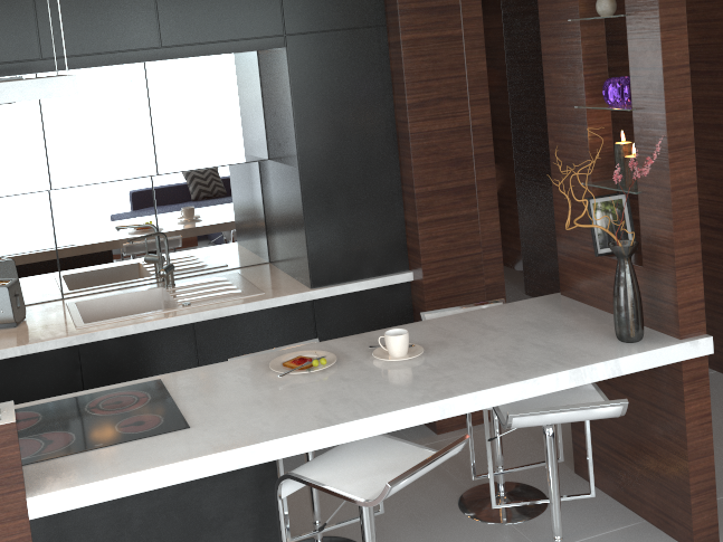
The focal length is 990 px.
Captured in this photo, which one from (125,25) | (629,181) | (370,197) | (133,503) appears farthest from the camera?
(370,197)

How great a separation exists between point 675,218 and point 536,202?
322 cm

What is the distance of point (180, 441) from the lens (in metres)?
2.97

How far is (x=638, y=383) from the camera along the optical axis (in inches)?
147

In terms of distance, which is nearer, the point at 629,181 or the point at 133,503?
the point at 133,503

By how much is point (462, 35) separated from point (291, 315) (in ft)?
4.93

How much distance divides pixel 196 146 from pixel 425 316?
1447 millimetres

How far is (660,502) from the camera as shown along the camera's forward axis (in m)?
3.75

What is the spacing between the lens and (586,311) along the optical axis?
12.7 ft

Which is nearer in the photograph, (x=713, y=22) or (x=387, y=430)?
(x=387, y=430)

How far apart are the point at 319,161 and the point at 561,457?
162 centimetres

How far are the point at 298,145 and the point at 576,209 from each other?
50.2 inches

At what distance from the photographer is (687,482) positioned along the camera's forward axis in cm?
358

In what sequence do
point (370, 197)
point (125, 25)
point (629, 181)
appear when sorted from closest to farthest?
point (629, 181) → point (125, 25) → point (370, 197)

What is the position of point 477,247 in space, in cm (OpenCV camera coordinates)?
(54, -11, 468)

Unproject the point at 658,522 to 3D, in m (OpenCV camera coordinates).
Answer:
(1.08, 0.90, 3.79)

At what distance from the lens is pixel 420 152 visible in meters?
4.48

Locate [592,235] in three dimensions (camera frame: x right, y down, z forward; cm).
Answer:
(87, -14, 375)

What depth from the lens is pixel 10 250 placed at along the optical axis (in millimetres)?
4681

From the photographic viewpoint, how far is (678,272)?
134 inches

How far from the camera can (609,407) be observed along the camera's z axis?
3.13 meters

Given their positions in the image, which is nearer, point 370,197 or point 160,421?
point 160,421

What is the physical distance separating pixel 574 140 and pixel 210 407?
5.57ft
